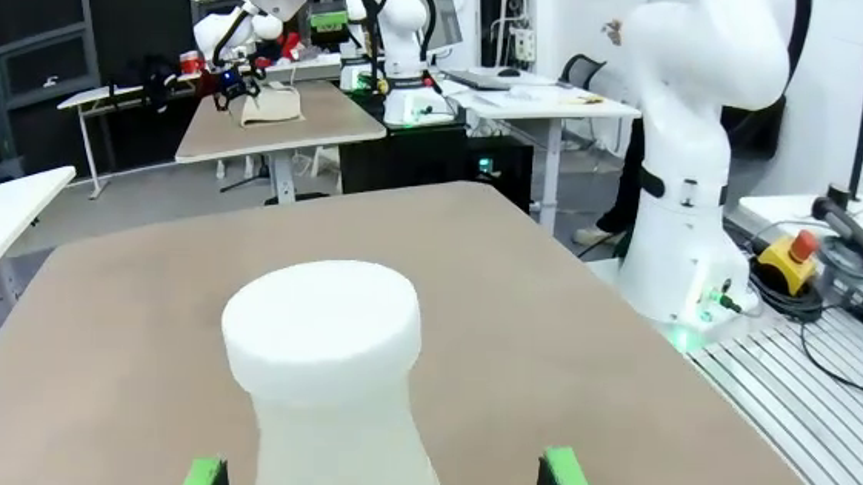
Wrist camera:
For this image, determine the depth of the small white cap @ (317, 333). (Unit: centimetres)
Its depth is about 13 centimetres.
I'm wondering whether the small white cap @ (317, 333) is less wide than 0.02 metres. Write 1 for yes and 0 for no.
0
